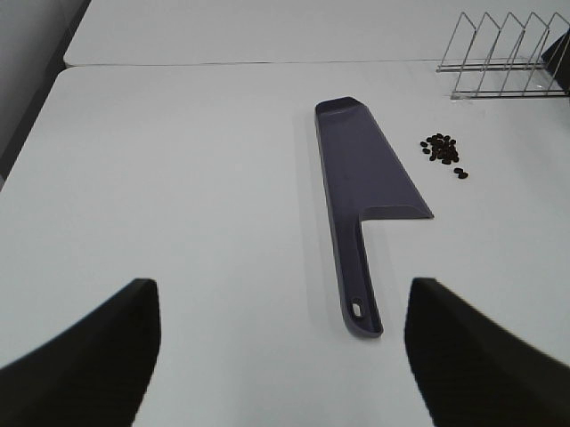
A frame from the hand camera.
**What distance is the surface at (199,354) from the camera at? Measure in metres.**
0.367

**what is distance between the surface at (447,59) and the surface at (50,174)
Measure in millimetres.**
587

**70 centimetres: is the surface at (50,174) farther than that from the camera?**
no

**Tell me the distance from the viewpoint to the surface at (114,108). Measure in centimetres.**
58.8

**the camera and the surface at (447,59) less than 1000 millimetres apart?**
yes

